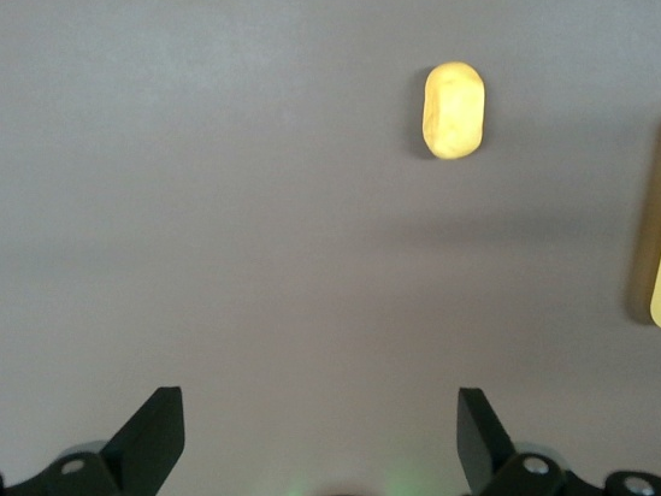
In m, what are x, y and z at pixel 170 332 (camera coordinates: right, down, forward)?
(-0.199, 0.106, 0.591)

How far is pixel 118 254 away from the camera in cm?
56.3

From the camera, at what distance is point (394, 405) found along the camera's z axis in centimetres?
59.9

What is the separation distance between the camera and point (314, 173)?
0.513 meters

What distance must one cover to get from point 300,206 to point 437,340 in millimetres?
232

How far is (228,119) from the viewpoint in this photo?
0.501 m

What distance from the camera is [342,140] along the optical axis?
1.637 feet

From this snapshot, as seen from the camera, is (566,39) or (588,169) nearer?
(566,39)

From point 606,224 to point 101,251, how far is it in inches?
22.92

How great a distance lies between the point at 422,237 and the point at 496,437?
41.8 cm

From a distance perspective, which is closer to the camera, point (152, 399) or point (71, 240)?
point (152, 399)

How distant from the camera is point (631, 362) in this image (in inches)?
21.80

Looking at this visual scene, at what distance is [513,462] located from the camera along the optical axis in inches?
4.17

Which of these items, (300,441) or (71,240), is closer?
(71,240)

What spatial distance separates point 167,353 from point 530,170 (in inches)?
19.16

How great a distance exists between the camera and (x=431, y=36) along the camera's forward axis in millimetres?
459

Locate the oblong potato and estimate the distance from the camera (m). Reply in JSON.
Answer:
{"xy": [454, 110], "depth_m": 0.433}

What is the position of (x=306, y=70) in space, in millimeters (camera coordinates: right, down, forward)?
(-25, -183, 479)
